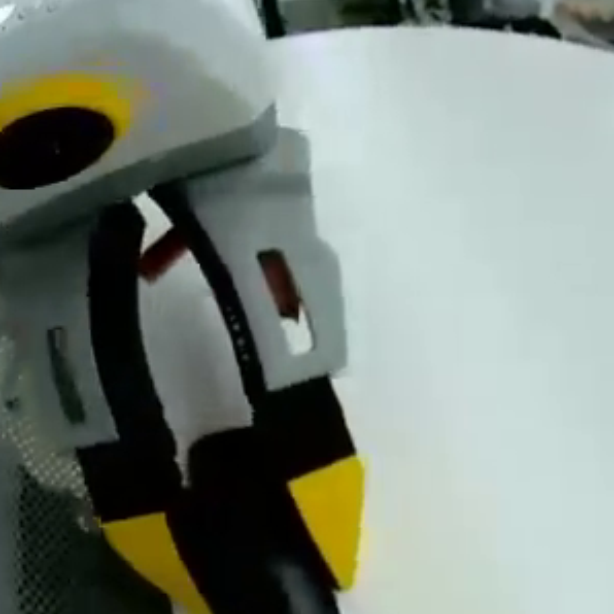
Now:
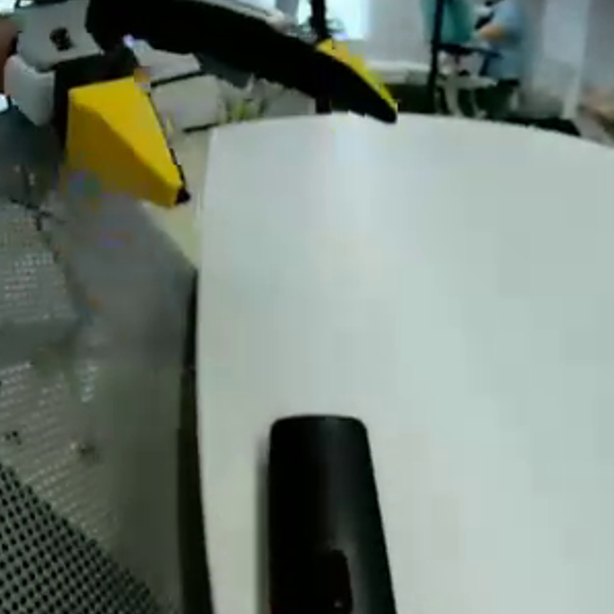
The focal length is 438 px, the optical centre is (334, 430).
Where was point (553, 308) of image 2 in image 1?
[530, 246]
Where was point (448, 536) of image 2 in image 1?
[410, 532]
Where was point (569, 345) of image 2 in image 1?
[548, 291]
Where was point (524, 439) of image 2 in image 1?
[494, 413]
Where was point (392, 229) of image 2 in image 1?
[349, 167]
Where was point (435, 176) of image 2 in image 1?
[398, 96]
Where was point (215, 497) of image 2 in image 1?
hidden
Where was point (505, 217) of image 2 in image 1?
[476, 138]
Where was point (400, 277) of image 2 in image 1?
[358, 226]
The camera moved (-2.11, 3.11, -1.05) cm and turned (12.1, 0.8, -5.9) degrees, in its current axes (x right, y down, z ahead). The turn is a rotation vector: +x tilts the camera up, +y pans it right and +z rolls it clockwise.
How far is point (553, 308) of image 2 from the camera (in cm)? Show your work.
Match in image 1: (530, 246)
Lens distortion: too large to triangulate
Depth ≈ 23.7 cm
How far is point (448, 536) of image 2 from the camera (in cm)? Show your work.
Match in image 1: (410, 532)
Lens distortion: small
Corrected for the turn = (410, 532) rotated by (-12.1, -0.8, 5.9) degrees = (393, 643)
Parallax in y = 643 − 536 = 107 px
Pixels from centre = 643 − 430 = 213 px
Depth = (focal length × move down − pixels from centre × move ahead) ÷ parallax = (438 × 3.11 − 213 × (-1.05)) ÷ 107 = (1362.18 − (-223.65)) ÷ 107 = 1585.83 ÷ 107 = 14.8 cm
